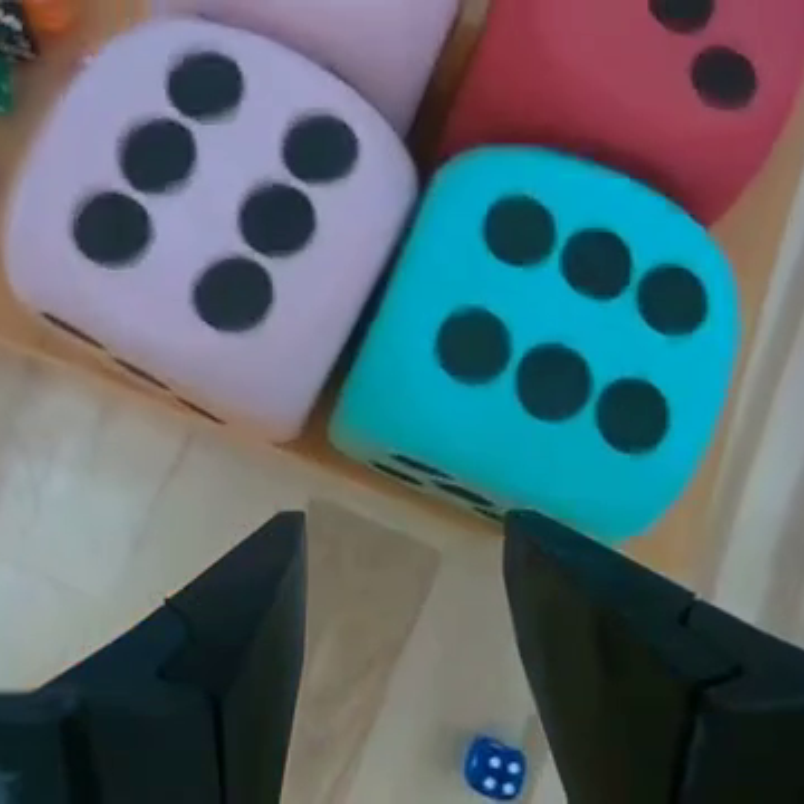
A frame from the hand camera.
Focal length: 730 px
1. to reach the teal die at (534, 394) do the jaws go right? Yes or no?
yes
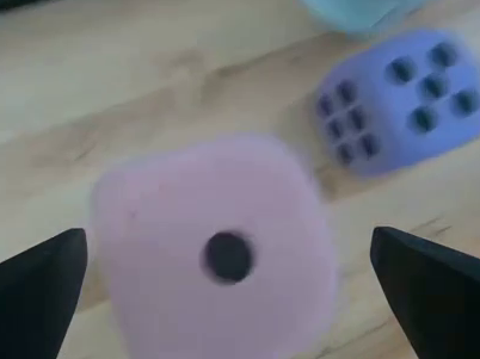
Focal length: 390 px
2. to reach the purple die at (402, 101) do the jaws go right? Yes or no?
yes
